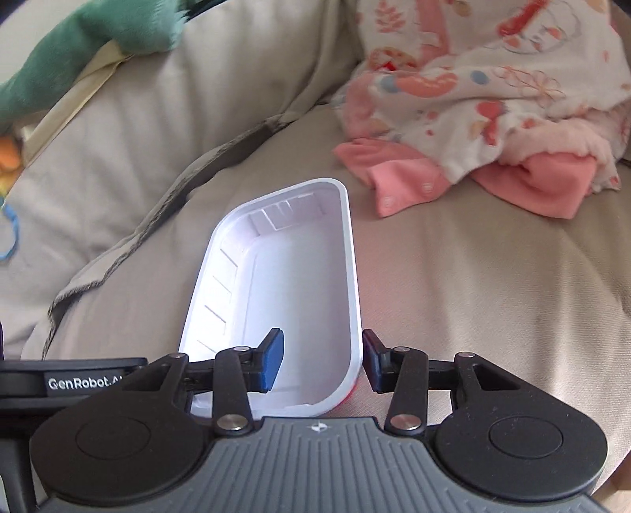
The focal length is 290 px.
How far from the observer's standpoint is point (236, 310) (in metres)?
0.186

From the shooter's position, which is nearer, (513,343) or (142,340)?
(513,343)

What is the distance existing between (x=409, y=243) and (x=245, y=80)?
413 millimetres

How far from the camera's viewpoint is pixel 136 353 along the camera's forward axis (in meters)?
0.244

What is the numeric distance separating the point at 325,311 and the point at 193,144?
42.5 centimetres

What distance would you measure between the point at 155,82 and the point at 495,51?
480mm

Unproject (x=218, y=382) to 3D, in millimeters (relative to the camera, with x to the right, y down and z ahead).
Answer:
(-28, 32, 73)

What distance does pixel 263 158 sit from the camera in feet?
1.271

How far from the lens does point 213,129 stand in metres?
0.437

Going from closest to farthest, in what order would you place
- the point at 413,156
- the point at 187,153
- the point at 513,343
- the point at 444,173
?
the point at 513,343 → the point at 444,173 → the point at 413,156 → the point at 187,153

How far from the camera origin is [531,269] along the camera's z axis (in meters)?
0.148

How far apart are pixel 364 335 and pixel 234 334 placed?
8.9cm

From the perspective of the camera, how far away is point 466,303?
0.513 ft

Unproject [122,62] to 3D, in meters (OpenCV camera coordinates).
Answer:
(-0.325, -0.336, 0.311)

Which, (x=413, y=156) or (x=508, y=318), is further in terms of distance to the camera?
(x=413, y=156)

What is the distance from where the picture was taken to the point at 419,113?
0.230 metres

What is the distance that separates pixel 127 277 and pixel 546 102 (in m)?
0.514

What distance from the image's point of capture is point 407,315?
168 millimetres

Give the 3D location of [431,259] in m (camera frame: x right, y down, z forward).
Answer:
(0.073, -0.005, 0.184)

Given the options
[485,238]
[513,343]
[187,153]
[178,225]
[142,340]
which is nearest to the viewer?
[513,343]

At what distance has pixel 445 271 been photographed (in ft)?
0.572

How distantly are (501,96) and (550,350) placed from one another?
0.187 metres

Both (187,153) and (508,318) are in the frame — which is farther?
(187,153)
